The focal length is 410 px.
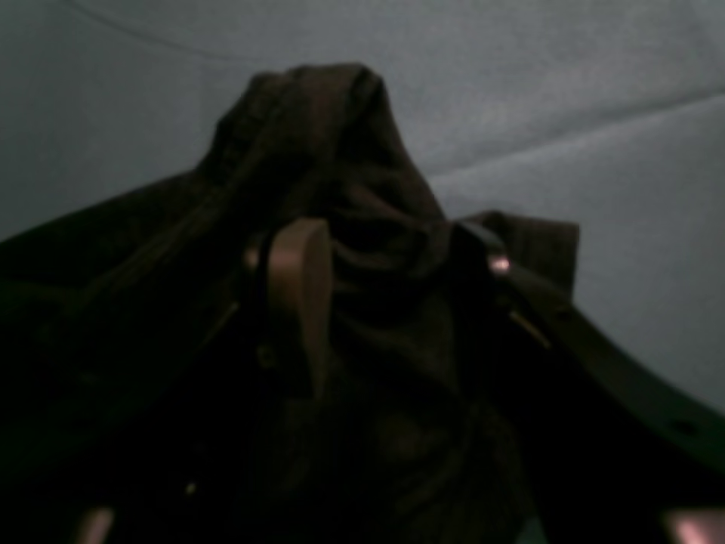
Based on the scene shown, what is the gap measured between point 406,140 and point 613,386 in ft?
0.496

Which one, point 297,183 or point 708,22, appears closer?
point 297,183

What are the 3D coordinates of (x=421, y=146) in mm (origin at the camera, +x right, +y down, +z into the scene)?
(27, -57, 187)

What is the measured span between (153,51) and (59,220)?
4.18 inches

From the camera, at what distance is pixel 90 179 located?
189 millimetres

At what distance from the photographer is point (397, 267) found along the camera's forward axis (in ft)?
0.425

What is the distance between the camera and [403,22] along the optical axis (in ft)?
0.679

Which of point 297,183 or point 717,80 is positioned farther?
point 717,80

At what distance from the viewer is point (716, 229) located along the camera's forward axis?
176 mm

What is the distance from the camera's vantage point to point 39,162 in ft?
0.629

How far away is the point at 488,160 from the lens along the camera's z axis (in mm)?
186

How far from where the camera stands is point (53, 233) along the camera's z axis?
144 mm

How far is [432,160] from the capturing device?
0.185 metres

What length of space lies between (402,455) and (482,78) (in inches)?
6.77

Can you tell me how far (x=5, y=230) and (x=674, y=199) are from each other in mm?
294

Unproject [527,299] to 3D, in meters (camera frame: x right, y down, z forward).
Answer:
(0.033, 0.005, 0.080)

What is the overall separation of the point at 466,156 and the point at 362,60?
71 mm

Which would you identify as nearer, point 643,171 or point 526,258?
point 526,258

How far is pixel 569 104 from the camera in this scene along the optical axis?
0.634 ft

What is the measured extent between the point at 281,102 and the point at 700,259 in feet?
0.605

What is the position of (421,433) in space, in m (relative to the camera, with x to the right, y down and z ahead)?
(0.019, 0.050, 0.129)
